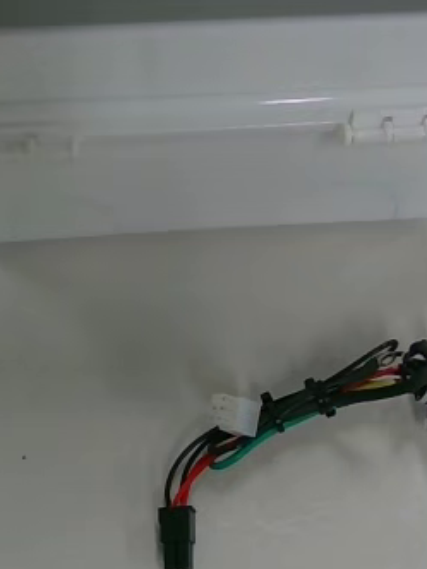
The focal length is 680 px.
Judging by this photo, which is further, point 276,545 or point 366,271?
point 366,271

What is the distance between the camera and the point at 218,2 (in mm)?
208

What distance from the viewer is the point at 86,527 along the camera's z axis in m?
0.279

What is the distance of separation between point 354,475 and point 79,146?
17.9 cm

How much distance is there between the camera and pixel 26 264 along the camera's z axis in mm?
336

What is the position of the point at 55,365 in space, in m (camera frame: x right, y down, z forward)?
(-0.073, 0.038, 0.312)

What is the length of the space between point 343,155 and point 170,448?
0.480ft

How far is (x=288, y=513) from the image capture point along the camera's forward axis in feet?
0.929

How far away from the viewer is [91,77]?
0.237 metres

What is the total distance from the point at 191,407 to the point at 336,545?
0.088 metres

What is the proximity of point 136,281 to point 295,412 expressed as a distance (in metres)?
0.104

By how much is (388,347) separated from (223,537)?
0.362 feet

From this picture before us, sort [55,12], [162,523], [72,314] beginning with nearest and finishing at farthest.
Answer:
[55,12] < [162,523] < [72,314]

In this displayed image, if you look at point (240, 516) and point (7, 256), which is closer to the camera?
point (240, 516)

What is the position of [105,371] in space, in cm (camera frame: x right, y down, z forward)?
(-5.0, 4.0, 31.1)

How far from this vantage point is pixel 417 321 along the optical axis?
325 mm

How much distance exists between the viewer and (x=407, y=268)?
1.112ft

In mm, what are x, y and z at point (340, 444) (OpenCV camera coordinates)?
(57, 72, 297)

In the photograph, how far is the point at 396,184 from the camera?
0.312m

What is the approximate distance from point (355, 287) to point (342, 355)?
0.124 ft

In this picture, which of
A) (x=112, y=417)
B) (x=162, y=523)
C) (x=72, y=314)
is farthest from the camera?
(x=72, y=314)

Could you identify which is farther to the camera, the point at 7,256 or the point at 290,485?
the point at 7,256

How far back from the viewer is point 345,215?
1.105ft
